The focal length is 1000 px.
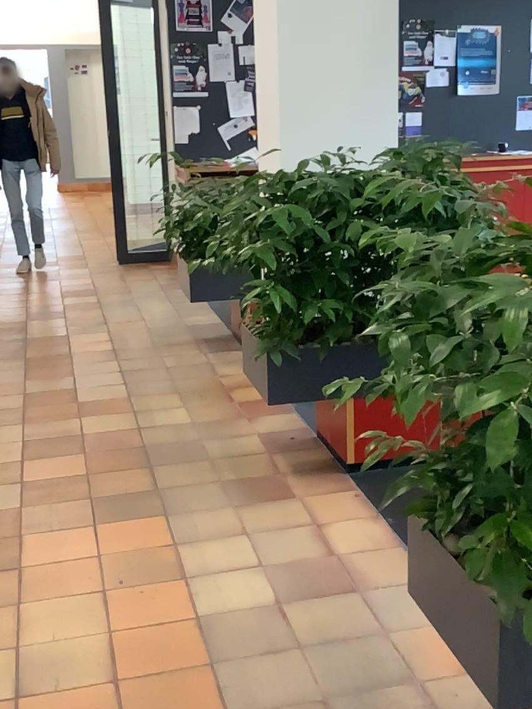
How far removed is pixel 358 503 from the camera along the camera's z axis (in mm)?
3663

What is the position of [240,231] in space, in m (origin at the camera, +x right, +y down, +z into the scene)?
(-0.10, -0.49, 3.93)

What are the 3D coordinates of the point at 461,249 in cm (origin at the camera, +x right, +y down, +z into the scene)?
(40, -21, 199)

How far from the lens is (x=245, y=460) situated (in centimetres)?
416

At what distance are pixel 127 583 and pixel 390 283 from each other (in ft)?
5.12

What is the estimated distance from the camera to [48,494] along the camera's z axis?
388cm

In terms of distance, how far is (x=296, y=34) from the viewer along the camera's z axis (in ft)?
14.8

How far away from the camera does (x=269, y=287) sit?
147 inches

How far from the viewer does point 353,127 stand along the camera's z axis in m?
4.65

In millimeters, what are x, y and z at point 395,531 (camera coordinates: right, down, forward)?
(447, 608, 3431)

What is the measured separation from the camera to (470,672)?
201 centimetres

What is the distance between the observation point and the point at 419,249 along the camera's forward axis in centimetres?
197

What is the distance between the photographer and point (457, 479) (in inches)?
77.3

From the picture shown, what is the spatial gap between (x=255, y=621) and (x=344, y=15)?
286 cm
